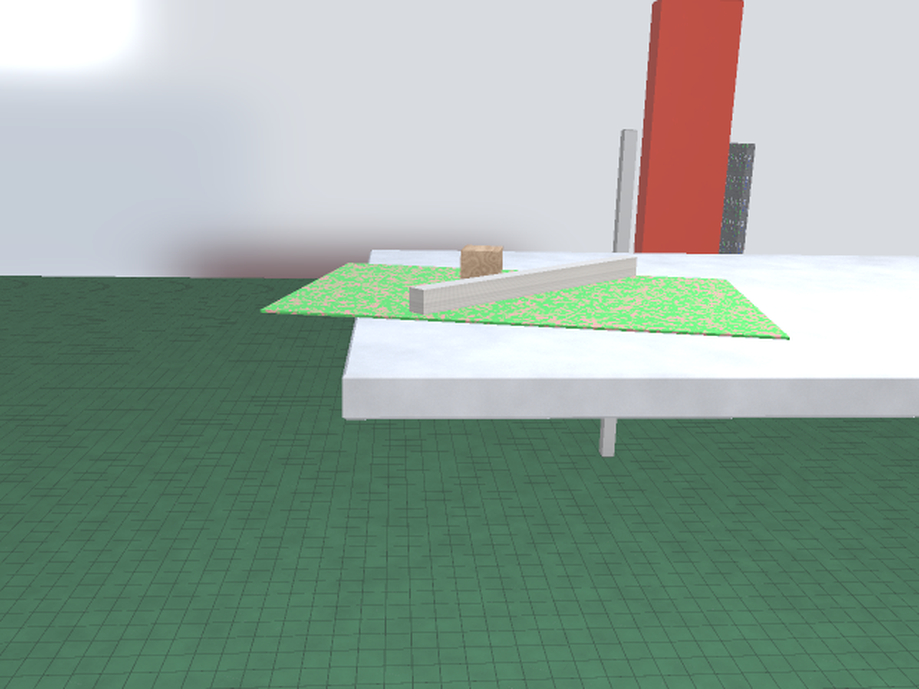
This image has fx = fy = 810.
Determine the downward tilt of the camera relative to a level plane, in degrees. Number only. 14
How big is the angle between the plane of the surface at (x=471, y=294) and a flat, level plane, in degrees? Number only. 90
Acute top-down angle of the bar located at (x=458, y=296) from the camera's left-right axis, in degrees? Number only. 46
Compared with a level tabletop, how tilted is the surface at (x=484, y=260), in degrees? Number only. 90
